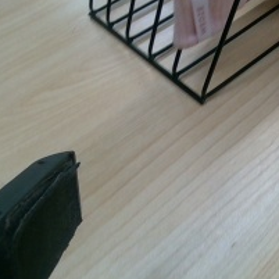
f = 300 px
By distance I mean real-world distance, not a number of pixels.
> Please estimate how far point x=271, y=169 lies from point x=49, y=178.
141 mm or so.
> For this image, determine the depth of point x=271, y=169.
Close to 176 mm.
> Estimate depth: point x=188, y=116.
The camera is 211 mm from point x=188, y=116.
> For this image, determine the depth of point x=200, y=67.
Roughly 236 mm from the viewpoint.
